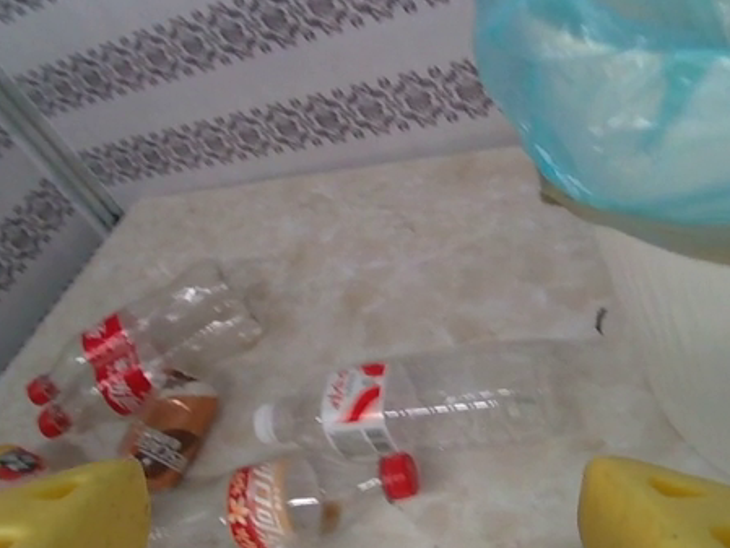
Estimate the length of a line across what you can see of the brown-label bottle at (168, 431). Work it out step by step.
Physical size: about 5.8 cm
Opposite edges: (140, 414), (199, 449)
Apparent size = sqrt((199 - 140)^2 + (449 - 414)^2) = 69 px
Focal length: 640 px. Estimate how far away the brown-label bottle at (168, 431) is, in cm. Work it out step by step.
Depth = focal length * physical size / apparent size = 640 * 5.8 / 69 = 53.8 cm
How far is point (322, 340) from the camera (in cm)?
60.1
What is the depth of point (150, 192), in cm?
97.1
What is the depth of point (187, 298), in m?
0.653
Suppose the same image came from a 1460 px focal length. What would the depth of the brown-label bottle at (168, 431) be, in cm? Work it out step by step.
Depth = focal length * physical size / apparent size = 1460 * 5.8 / 69 = 122.7 cm
